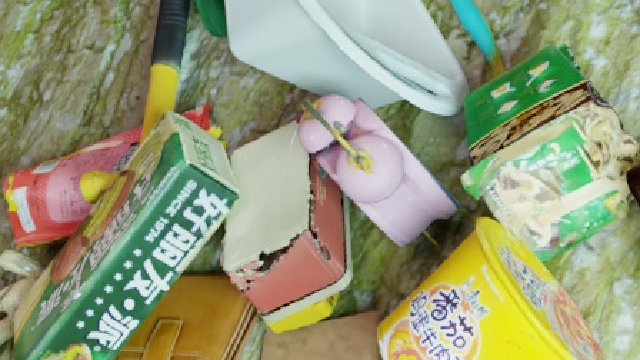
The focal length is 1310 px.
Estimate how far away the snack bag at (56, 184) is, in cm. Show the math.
Opposite edges: (3, 200), (211, 124)
Real span ≈ 20.6 cm
Apparent span = √((211 − 3)² + (200 − 124)²) = 221 px
Depth = focal length × real span / apparent span = 1310 × 20.6 / 221 = 122.1 cm
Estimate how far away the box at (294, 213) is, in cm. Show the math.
Opposite edges: (287, 123), (287, 330)
Real span ≈ 16.7 cm
Apparent span = 330 − 123 = 207 px
Depth = focal length × real span / apparent span = 1310 × 16.7 / 207 = 105.7 cm
